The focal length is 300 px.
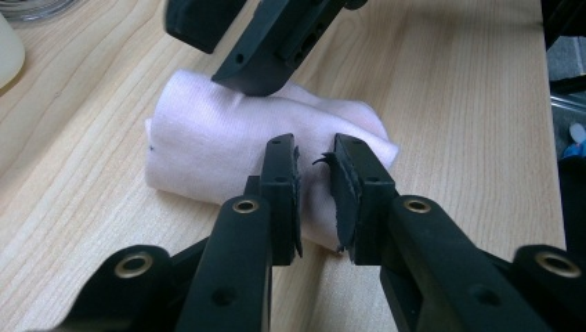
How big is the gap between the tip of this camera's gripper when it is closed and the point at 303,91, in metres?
0.036

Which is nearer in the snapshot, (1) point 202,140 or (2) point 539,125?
(1) point 202,140

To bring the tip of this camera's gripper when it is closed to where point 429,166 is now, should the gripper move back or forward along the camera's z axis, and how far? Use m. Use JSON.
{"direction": "forward", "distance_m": 0.023}

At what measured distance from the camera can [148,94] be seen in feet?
0.487

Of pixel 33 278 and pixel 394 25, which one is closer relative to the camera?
pixel 33 278

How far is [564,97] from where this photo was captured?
3.378 feet

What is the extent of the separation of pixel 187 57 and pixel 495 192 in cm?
16.5

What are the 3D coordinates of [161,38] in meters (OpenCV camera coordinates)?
(-0.075, -0.073, 0.170)

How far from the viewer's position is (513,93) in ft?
0.524

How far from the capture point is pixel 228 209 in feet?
0.213

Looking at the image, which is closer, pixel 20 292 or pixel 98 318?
pixel 98 318

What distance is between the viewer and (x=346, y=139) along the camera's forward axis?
9.3cm

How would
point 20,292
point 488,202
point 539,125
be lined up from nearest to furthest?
1. point 20,292
2. point 488,202
3. point 539,125

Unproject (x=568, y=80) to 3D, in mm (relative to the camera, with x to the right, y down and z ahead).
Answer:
(949, -294, 1027)

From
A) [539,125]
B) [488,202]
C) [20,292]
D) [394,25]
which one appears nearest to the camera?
[20,292]

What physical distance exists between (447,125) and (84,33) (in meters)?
0.203

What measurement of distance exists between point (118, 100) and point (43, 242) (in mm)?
71

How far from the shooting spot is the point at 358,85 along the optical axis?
15.7 cm

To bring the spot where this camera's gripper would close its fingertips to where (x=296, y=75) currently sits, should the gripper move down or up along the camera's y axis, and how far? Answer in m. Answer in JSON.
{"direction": "up", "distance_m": 0.050}

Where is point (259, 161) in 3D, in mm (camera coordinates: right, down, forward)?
(-11, -2, 99)

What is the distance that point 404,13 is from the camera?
190 millimetres

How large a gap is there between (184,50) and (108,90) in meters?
0.045

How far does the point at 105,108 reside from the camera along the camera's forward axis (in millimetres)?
143

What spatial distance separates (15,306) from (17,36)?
12.9cm

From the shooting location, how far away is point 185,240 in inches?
4.46

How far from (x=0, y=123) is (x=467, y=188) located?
0.211 meters

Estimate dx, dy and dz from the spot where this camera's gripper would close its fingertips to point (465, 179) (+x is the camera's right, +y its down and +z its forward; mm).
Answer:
(66, 4, 20)
